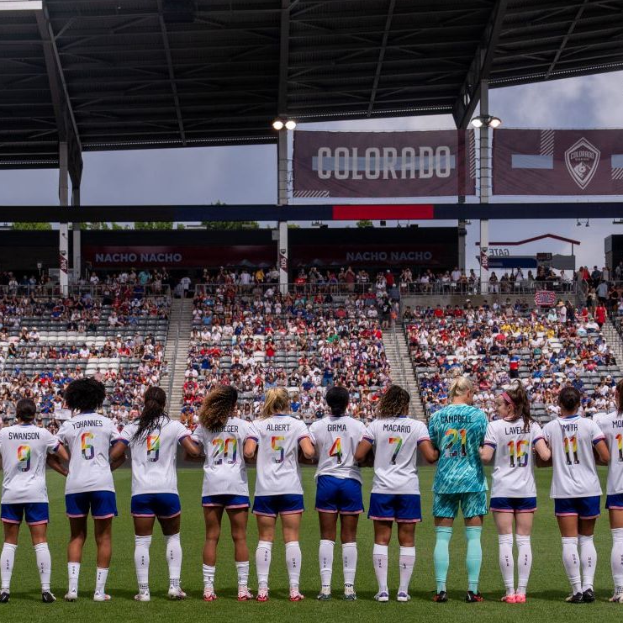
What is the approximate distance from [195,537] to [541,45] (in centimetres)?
3395

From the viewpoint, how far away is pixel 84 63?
136 feet

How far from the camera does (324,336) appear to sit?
41016mm

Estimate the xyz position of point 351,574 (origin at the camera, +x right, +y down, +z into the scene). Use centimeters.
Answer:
(36, 237, 1012)

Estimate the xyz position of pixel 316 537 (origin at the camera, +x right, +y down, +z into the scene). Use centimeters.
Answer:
(7, 313, 1553)

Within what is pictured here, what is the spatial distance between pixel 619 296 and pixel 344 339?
11.0m

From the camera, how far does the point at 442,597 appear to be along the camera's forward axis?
32.9 feet

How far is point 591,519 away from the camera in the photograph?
10.2m

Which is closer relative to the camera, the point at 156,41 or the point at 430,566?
the point at 430,566

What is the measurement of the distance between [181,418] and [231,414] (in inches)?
995

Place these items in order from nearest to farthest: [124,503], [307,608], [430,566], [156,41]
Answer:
[307,608], [430,566], [124,503], [156,41]

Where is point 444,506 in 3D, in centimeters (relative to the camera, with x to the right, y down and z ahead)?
(119, 175, 1006)

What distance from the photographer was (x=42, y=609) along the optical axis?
9650 mm

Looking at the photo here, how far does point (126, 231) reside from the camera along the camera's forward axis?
49495 millimetres

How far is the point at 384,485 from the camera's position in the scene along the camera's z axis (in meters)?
10.1

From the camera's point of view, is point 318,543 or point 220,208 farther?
point 220,208

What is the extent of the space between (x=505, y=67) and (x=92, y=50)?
1715 centimetres

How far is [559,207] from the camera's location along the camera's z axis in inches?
1762

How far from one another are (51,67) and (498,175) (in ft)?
58.1

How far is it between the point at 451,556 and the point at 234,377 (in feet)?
82.3

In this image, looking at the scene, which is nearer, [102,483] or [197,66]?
[102,483]

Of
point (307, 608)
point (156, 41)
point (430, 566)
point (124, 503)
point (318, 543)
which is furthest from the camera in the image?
point (156, 41)

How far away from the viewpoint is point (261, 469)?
33.6ft
